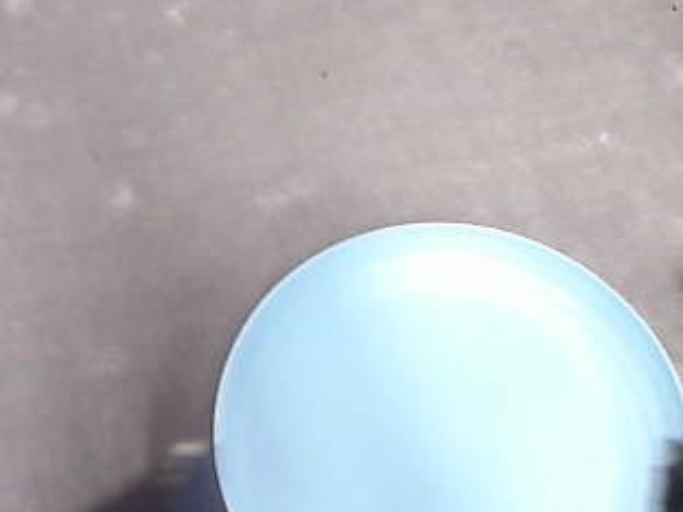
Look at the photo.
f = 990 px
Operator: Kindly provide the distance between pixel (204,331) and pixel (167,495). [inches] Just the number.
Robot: 13.6
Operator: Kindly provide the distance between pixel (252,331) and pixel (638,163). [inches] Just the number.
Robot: 9.5
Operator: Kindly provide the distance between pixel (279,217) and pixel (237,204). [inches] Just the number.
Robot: 0.9
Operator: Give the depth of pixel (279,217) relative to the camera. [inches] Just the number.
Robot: 19.6
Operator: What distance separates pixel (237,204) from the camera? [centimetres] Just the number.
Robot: 50.0
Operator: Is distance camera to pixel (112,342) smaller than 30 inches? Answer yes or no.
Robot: Yes.
